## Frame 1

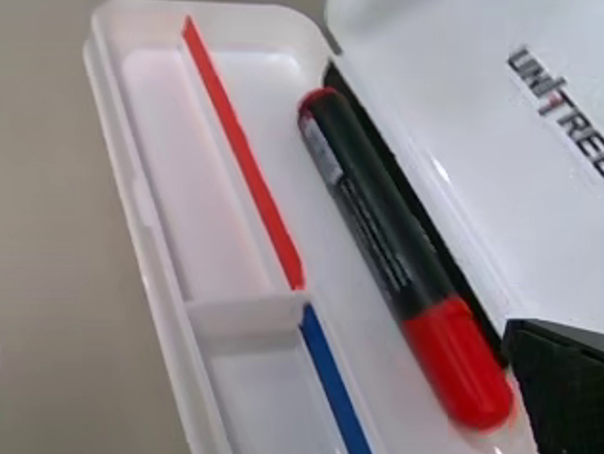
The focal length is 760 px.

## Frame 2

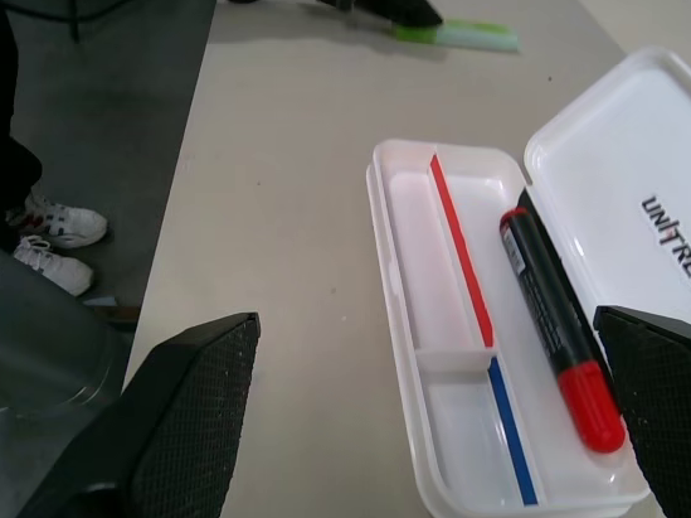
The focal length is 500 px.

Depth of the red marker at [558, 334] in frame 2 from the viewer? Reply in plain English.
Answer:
It's 22.9 centimeters away.
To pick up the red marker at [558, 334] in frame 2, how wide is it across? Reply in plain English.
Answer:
About 1.8 centimeters, judging by the image.
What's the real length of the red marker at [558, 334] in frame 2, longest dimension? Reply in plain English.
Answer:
I'd say 12.7 centimeters.
